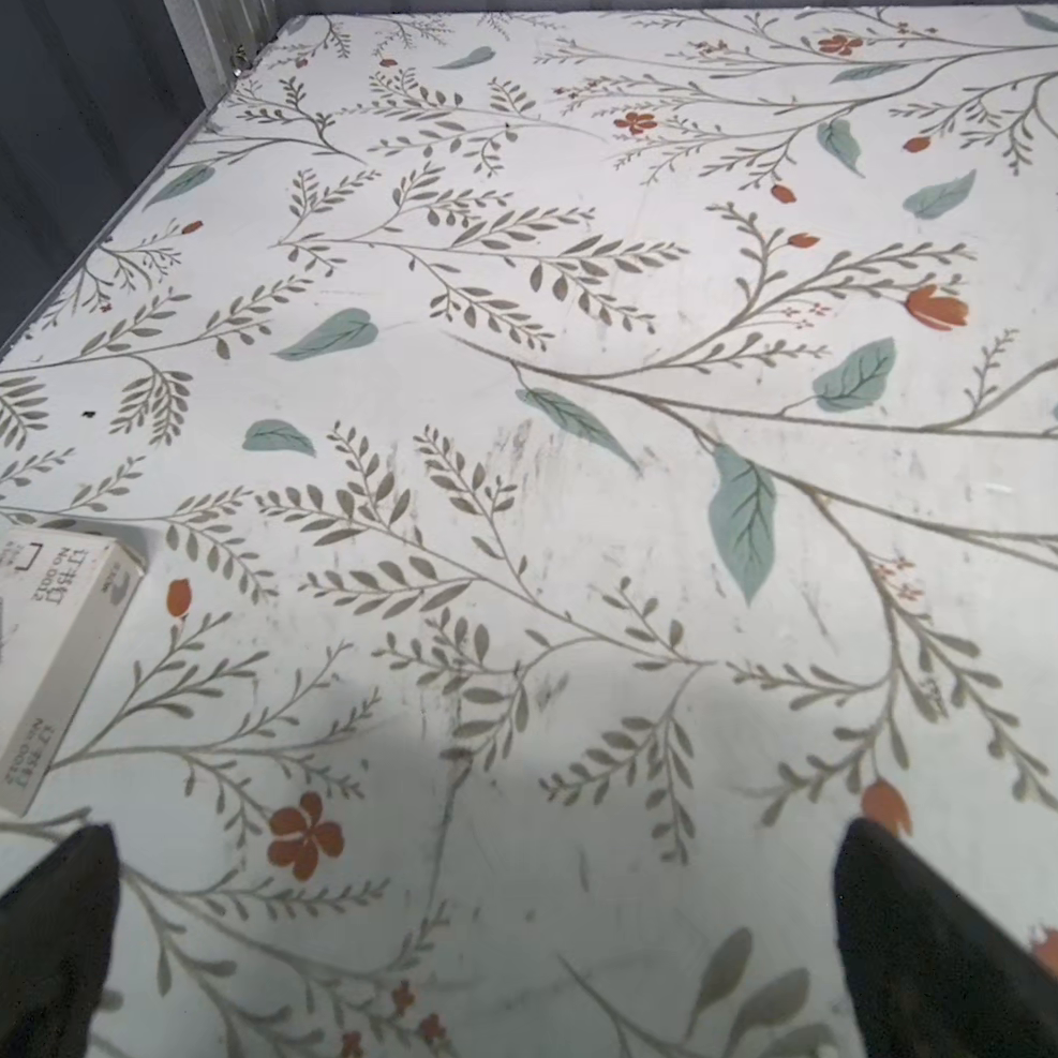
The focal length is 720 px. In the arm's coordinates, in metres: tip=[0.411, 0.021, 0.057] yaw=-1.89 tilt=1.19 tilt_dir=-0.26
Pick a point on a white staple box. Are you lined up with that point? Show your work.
White staple box: pixel (40, 668)
Going straight down, the gripper lands at: (499, 938)
Offset right in the picture ≈ -0.094 m
Offset up in the picture ≈ 0.046 m
Picture right, in the arm's axes = (cos(yaw), sin(yaw)) = (cos(-1.89), sin(-1.89)) = (-0.314, -0.949)
Picture up, in the arm's axes = (-sin(yaw), cos(yaw)) = (0.949, -0.314)
Move = offset right * picture right + offset up * picture up = -0.094 * (-0.314, -0.949) + 0.046 * (0.949, -0.314) = (0.073, 0.075) m
Goal = tip + move = (0.411, 0.021) + (0.073, 0.075) = (0.484, 0.096) m
Length of the move = sqrt(0.073^2 + 0.075^2) = 0.105 m
Lined up (within 0.02 m)? 0.105 >= 0.02, so no
